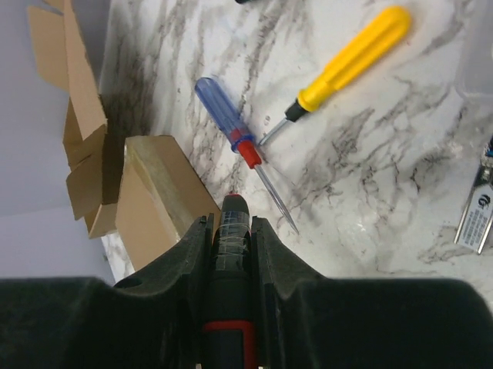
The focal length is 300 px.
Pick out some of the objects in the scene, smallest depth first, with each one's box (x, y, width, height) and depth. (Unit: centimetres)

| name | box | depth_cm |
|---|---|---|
| black and silver tool | [454, 137, 39, 117] | 15.7 |
| yellow screwdriver | [258, 6, 153, 140] | 16.3 |
| blue screwdriver | [195, 78, 104, 156] | 29.1 |
| cardboard box | [116, 136, 104, 134] | 33.4 |
| open cardboard box | [28, 0, 192, 270] | 34.8 |
| cardboard box | [28, 0, 96, 238] | 40.7 |

